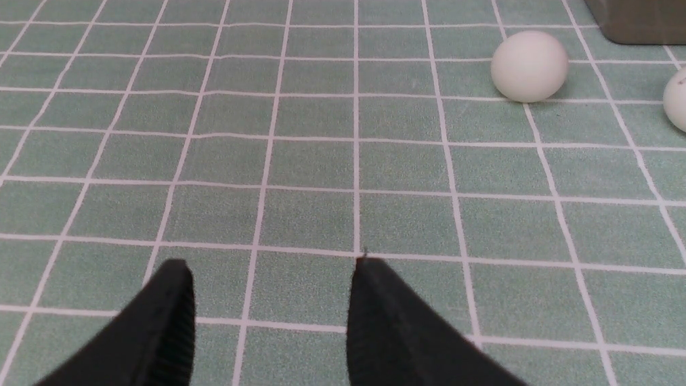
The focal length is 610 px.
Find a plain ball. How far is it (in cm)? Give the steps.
Position in the image: (531, 58)
Endpoints: (530, 30), (530, 102)
Size in the image = 102 - 30 = 72 px
Real size: about 4.0 cm
Depth = focal length * real size / size in the image = 610 * 4.0 / 72 = 33.9 cm
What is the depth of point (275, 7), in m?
0.452
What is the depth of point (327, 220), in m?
0.305
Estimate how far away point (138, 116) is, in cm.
37.1
